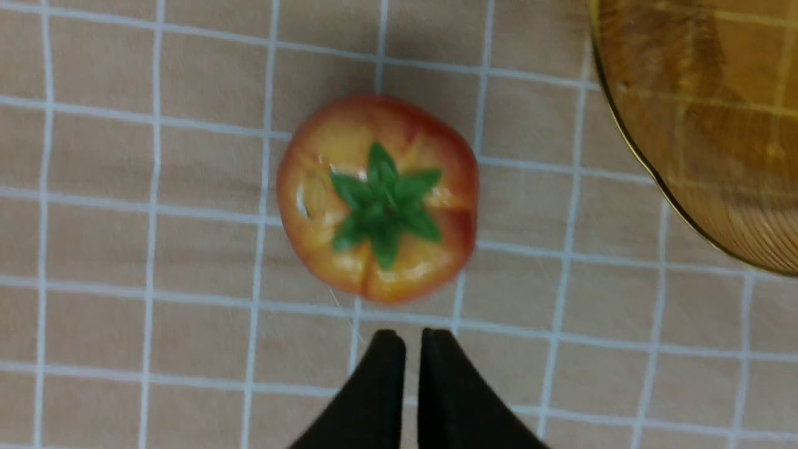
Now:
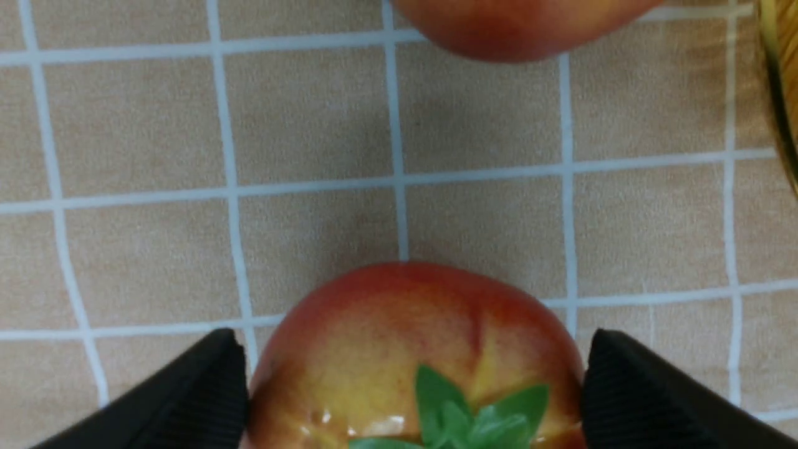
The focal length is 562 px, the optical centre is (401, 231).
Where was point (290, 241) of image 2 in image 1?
[305, 84]
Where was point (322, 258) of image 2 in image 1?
[324, 99]
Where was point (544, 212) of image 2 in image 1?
[469, 97]
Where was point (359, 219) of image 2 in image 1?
[352, 78]
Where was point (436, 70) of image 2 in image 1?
out of view
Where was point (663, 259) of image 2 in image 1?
[536, 142]
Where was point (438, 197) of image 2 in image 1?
[405, 74]
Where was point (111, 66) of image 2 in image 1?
out of view
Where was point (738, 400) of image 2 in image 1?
[571, 243]
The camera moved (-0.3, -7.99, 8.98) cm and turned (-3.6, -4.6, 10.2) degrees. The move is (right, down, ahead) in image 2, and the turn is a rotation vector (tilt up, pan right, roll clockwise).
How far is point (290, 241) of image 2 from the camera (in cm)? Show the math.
Same point in image 1: (305, 84)
Lens distortion: small
Corrected for the turn = (305, 84) rotated by (3.6, 4.6, -10.2) degrees = (322, 63)
Parallax in y = 63 - 241 = -178 px
Pixels from centre = 63 - 231 = -168 px
Depth = (focal length · move down - pixels from centre · move ahead) / parallax = (562 · (-7.99) - (-168) · 8.98) / (-178) = (-4490.38 - (-1508.64)) / (-178) = -2981.74 / (-178) = 16.8 cm
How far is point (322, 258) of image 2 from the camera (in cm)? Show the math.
Same point in image 1: (324, 99)
Lens distortion: small
Corrected for the turn = (324, 99) rotated by (3.6, 4.6, -10.2) degrees = (343, 75)
Parallax in y = 75 - 258 = -183 px
Pixels from centre = 75 - 231 = -156 px
Depth = (focal length · move down - pixels from centre · move ahead) / parallax = (562 · (-7.99) - (-156) · 8.98) / (-183) = (-4490.38 - (-1400.88)) / (-183) = -3089.5 / (-183) = 16.9 cm
